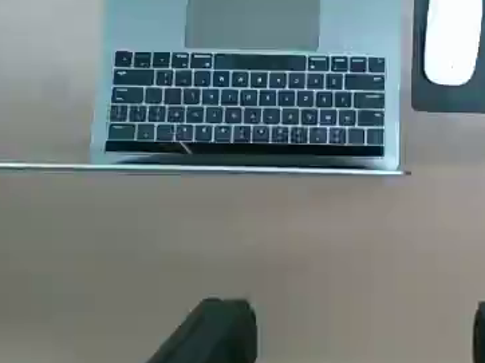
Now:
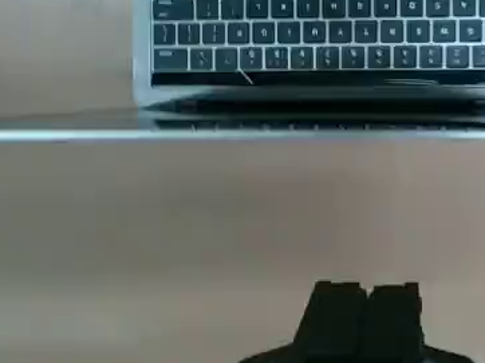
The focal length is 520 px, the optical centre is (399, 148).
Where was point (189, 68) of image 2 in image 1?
[136, 139]
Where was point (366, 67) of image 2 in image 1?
[270, 142]
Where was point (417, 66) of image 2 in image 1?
[307, 142]
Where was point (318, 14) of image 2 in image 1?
[236, 102]
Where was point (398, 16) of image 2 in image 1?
[295, 106]
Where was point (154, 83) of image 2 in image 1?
[107, 149]
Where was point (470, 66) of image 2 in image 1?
[347, 142]
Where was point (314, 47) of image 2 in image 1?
[232, 126]
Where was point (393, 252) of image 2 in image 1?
[297, 297]
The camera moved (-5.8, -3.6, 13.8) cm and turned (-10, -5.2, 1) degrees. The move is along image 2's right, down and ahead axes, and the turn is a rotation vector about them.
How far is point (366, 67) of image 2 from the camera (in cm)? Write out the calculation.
Same point in image 1: (270, 142)
Lens distortion: small
Corrected for the turn = (270, 142) rotated by (10, 5.2, -1) degrees = (317, 53)
Shift in x = 317 − 366 = -49 px
Pixels from centre = 317 − 399 = -82 px
Depth = (focal length × move right − pixels from centre × move ahead) / shift = (520 × (-5.8) − (-82) × 13.8) / (-49) = (-3016 − (-1131.6)) / (-49) = -1884.4 / (-49) = 38.5 cm
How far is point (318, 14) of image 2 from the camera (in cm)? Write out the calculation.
Same point in image 1: (236, 102)
Lens distortion: small
Corrected for the turn = (236, 102) rotated by (10, 5.2, -1) degrees = (281, 13)
Shift in x = 281 − 318 = -37 px
Pixels from centre = 281 − 399 = -118 px
Depth = (focal length × move right − pixels from centre × move ahead) / shift = (520 × (-5.8) − (-118) × 13.8) / (-37) = (-3016 − (-1628.4)) / (-37) = -1387.6 / (-37) = 37.5 cm
